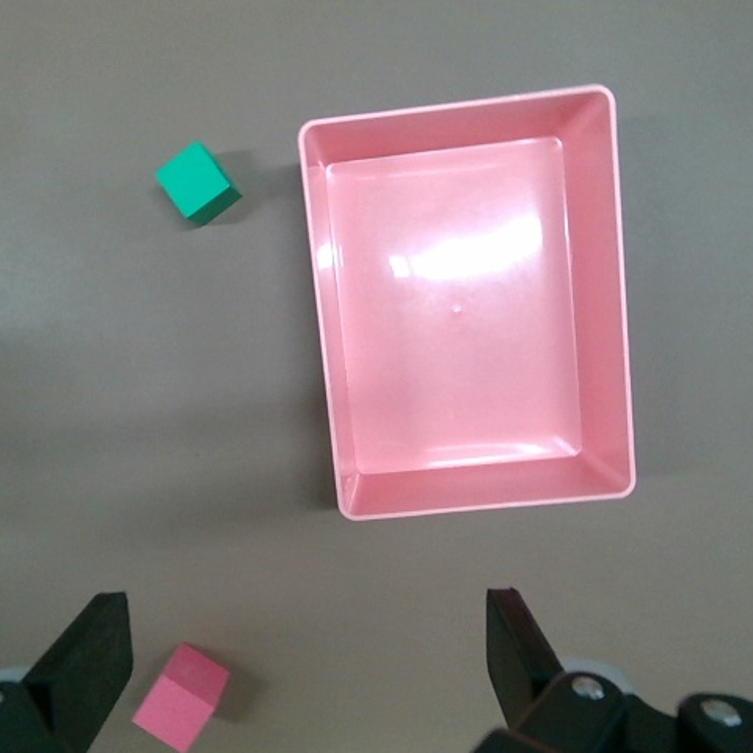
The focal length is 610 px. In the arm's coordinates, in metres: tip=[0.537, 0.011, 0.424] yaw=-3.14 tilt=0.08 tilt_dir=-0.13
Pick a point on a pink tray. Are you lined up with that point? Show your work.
Pink tray: pixel (471, 487)
Going straight down, the gripper lands at: (368, 394)
Gap right in the picture: about 0.091 m
Gap up in the picture: about -0.075 m
Picture right, in the arm's axes = (cos(yaw), sin(yaw)) = (cos(-3.14), sin(-3.14)) = (-1.000, -0.002)
Picture up, in the arm's axes = (-sin(yaw), cos(yaw)) = (0.002, -1.000)
Move = gap right * picture right + gap up * picture up = 0.091 * (-1.000, -0.002) + (-0.075) * (0.002, -1.000) = (-0.091, 0.075) m
Target = tip + move = (0.537, 0.011) + (-0.091, 0.075) = (0.446, 0.086) m
Distance to move = sqrt((-0.091)^2 + 0.075^2) = 0.118 m
Lined up (within 0.02 m)? 0.118 >= 0.02, so no
